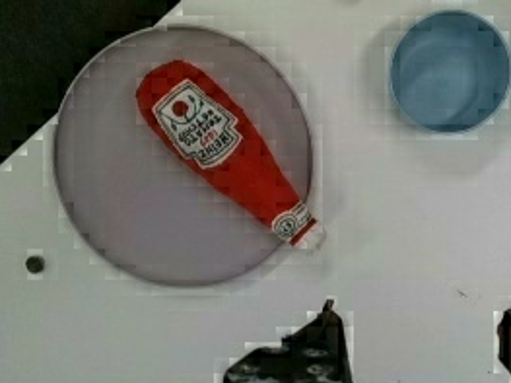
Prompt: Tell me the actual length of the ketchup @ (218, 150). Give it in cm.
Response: around 22.1 cm

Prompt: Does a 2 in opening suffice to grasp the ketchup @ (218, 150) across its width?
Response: no

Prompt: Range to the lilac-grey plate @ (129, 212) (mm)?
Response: 575 mm, roughly.

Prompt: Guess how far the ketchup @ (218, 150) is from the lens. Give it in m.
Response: 0.537 m or so.

